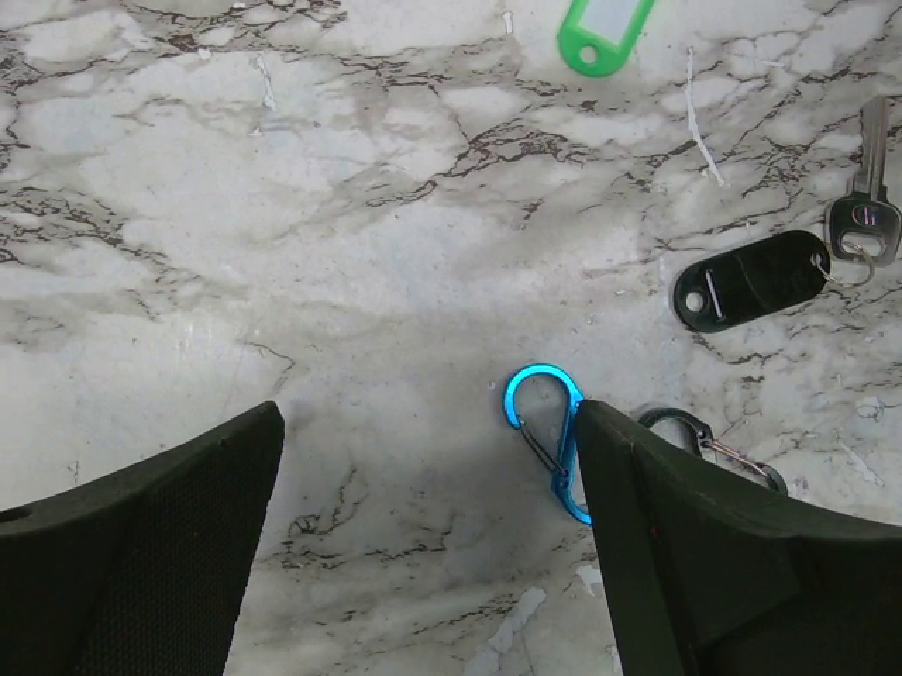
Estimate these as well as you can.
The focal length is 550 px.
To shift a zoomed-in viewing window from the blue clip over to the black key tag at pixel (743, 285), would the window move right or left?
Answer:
Right
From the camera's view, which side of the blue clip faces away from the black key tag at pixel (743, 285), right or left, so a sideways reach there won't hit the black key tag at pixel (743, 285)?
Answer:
Left
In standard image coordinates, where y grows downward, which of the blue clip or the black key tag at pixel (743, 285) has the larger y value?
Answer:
The blue clip
